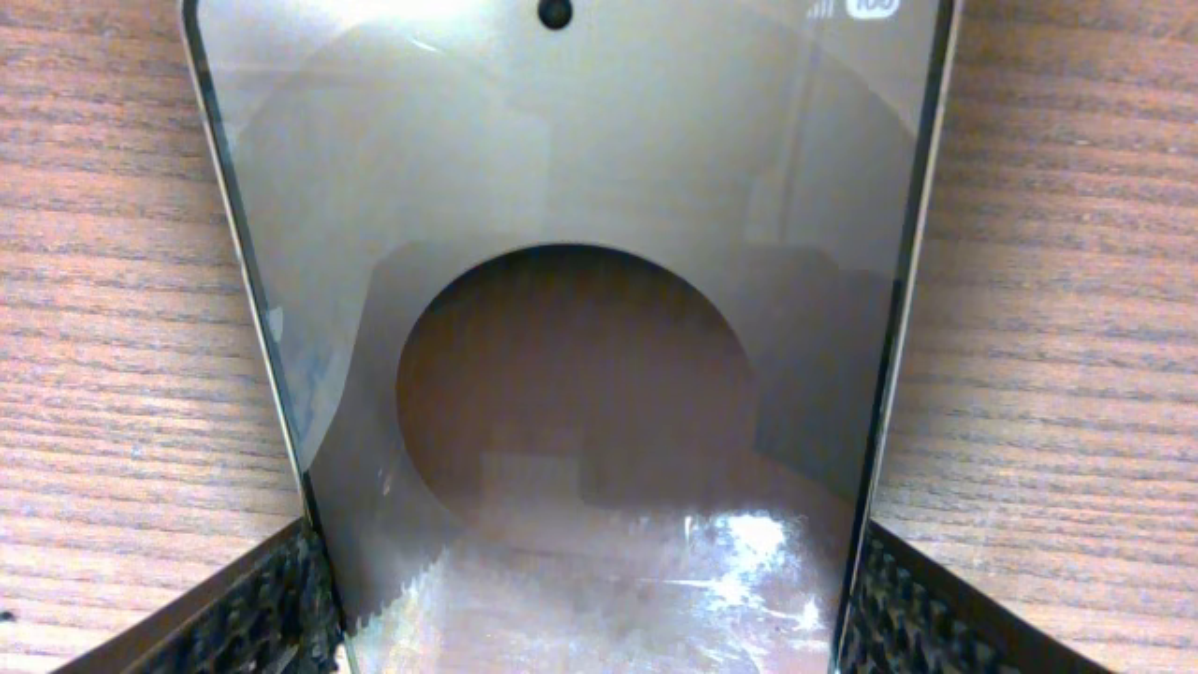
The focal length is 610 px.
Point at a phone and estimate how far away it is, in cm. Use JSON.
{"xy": [575, 197], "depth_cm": 6.7}
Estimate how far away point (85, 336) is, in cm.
8.3
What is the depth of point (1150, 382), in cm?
8.3
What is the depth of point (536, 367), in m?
0.07
